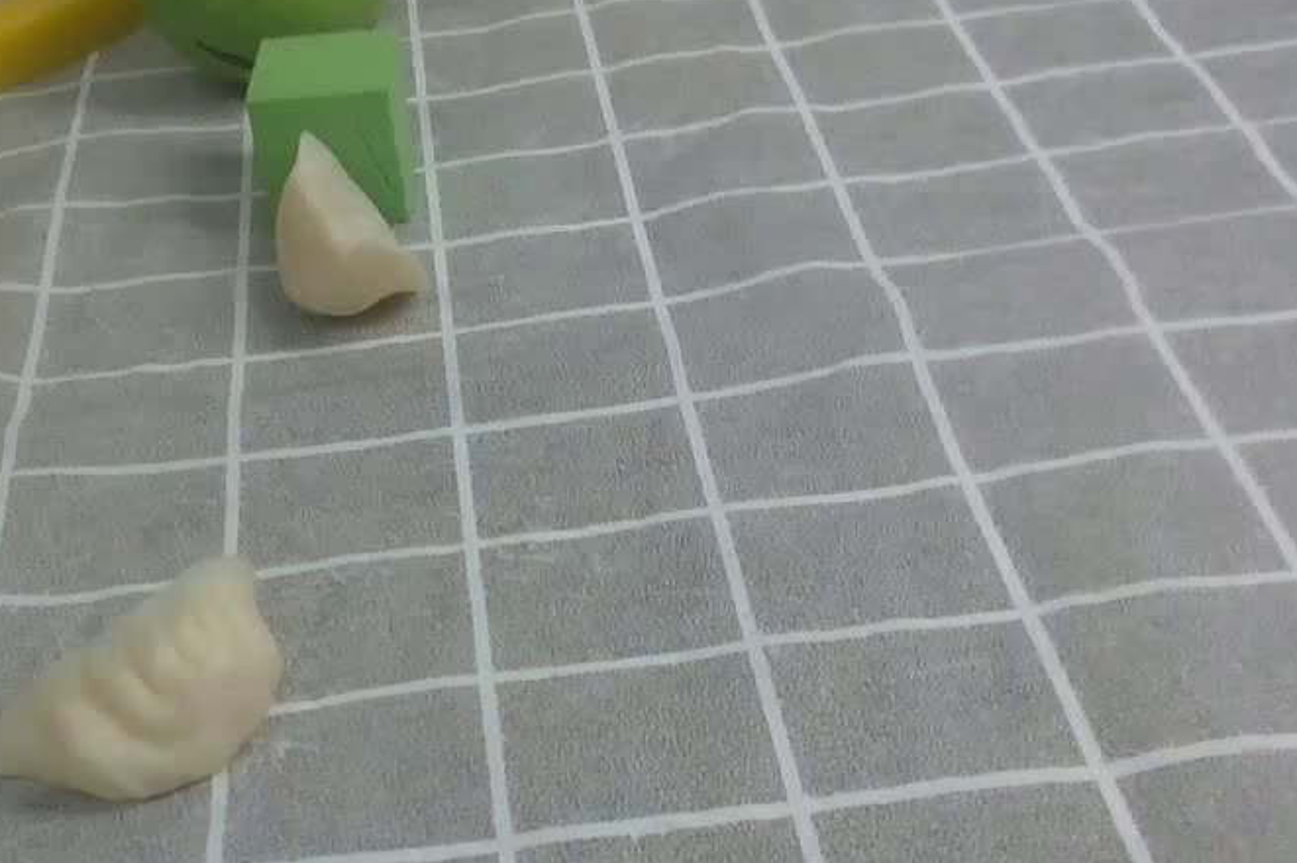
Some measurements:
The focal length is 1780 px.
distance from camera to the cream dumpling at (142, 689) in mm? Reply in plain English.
In this image, the depth of the cream dumpling at (142, 689) is roughly 300 mm.
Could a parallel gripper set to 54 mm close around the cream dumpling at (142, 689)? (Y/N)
Y
